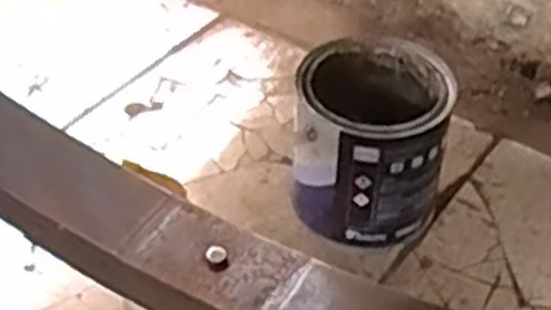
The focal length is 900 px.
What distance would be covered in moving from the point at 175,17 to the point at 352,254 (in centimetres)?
43.2

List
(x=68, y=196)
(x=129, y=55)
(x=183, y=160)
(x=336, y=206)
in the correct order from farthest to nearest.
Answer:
(x=129, y=55) > (x=183, y=160) > (x=336, y=206) > (x=68, y=196)

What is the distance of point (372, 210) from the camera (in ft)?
2.737

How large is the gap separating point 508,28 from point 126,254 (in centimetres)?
73.6

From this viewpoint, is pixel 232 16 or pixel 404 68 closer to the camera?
pixel 404 68

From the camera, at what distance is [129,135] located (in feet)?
3.299

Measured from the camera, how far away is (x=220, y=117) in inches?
40.34

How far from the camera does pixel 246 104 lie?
3.416ft

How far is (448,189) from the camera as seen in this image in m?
0.933

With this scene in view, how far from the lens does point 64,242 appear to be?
57.0 cm

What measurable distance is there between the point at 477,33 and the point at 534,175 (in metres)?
0.252

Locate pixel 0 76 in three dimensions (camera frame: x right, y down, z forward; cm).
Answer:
(-30.4, -8.6, 105.0)

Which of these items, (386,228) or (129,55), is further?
(129,55)

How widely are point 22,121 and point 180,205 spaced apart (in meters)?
0.113

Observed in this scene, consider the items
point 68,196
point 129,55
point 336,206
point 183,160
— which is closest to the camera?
point 68,196

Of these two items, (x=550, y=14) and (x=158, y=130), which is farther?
(x=550, y=14)

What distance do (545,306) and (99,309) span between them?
1.356 feet

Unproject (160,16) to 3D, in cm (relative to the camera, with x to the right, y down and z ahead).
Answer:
(-14.1, -17.1, 114.8)

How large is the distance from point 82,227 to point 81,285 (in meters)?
0.299

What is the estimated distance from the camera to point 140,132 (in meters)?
1.011

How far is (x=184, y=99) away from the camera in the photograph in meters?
1.047

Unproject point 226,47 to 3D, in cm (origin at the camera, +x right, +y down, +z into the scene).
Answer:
(-5.8, -13.0, 111.2)

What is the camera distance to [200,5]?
3.868ft
